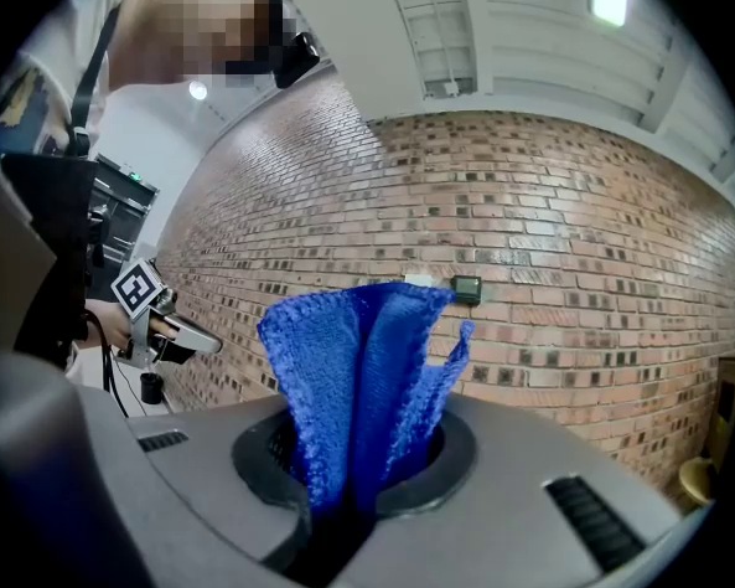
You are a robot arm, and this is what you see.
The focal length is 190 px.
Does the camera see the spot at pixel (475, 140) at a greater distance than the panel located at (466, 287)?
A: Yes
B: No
A
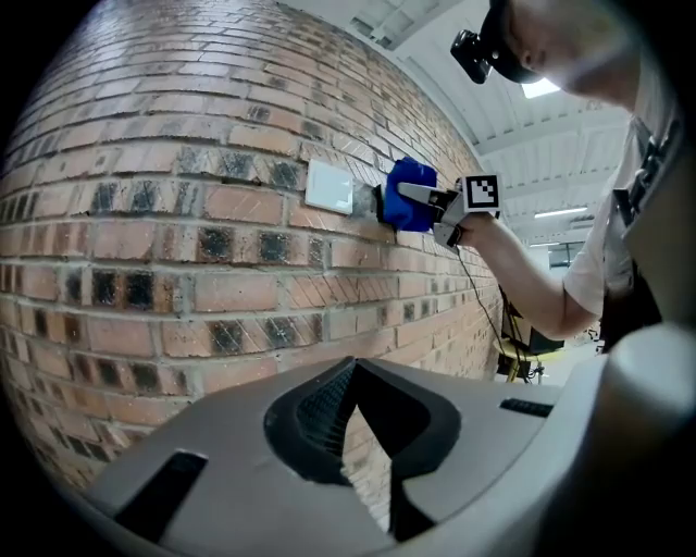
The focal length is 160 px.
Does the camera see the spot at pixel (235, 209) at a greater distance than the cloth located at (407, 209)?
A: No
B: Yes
A
